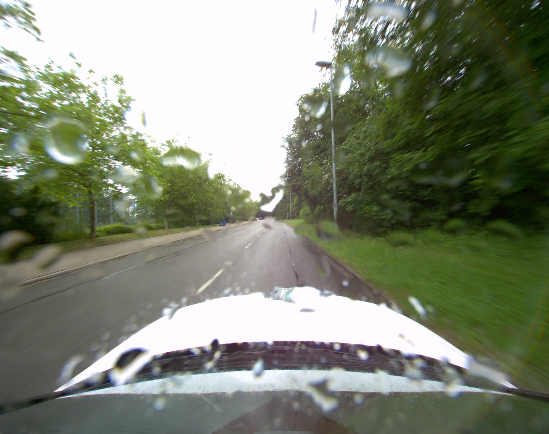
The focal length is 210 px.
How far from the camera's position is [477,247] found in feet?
15.7

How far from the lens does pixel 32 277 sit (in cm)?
585

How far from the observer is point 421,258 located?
4824mm

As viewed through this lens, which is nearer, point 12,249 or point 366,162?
point 366,162

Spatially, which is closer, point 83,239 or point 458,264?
point 458,264

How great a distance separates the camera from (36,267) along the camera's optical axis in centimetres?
685

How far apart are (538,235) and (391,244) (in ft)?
10.4

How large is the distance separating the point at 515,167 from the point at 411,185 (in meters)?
2.86

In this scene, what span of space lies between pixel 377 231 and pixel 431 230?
347 cm

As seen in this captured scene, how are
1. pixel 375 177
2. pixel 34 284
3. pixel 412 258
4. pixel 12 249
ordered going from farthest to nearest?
1. pixel 12 249
2. pixel 375 177
3. pixel 34 284
4. pixel 412 258

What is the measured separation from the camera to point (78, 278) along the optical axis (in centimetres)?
562

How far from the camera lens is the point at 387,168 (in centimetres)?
869

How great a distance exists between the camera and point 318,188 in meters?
12.2

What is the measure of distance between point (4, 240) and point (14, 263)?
211 inches

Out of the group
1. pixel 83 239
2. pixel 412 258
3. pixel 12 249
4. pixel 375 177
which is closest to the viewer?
pixel 412 258

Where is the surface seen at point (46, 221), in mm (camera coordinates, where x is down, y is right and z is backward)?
(365, -13947, -12379)

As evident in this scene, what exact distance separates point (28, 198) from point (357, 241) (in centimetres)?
1802

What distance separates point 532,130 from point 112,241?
741 inches

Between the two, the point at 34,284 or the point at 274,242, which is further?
the point at 274,242

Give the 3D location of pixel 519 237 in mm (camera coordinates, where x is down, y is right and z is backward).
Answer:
(493, 5485, -4680)

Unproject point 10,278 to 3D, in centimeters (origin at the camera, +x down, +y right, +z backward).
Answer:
(171, -740, -567)

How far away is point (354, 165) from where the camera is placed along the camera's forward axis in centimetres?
1000

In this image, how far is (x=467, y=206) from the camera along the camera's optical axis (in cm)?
541
